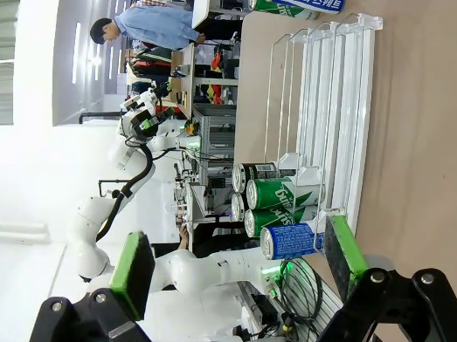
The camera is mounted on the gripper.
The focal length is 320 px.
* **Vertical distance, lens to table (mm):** 317
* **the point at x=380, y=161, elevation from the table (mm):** 0
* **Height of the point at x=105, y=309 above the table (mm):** 335
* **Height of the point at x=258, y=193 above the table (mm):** 136
